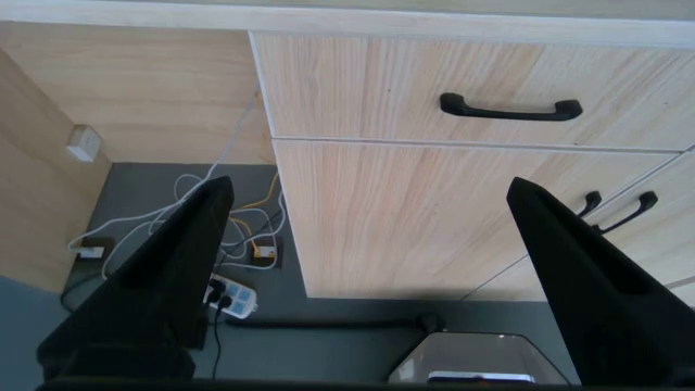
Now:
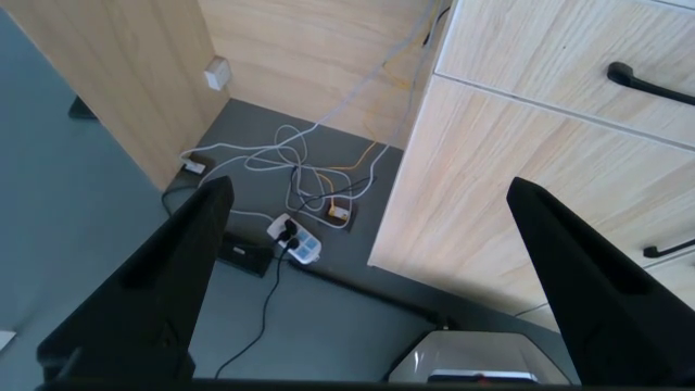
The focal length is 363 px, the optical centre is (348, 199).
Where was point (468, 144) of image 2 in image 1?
[344, 188]
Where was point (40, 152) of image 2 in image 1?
out of view
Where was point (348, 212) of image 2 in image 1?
[273, 248]
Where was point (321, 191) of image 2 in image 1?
[241, 236]
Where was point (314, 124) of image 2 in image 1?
[212, 165]
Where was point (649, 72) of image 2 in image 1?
[479, 95]
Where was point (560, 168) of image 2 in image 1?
[441, 187]
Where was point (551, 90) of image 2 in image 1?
[396, 128]
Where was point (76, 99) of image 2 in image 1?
out of view
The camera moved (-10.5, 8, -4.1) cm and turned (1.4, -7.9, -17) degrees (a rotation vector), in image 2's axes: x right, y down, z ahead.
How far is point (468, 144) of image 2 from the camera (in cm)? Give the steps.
Same point in image 1: (344, 188)
Lens distortion: small
Without the rotation = (344, 188) rotated by (-1.4, 7.9, 17) degrees = (396, 203)
Shift in x = 396 - 468 = -72 px
Pixels from centre = 396 - 348 = 48 px
Depth = (focal length × move right - pixels from centre × move ahead) / shift = (363 × (-10.5) - 48 × (-4.1)) / (-72) = (-3811.5 - (-196.8)) / (-72) = -3614.7 / (-72) = 50.2 cm
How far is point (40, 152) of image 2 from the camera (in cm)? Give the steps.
Same point in image 1: out of view, so can't triangulate
Estimated depth ≈ 114.7 cm
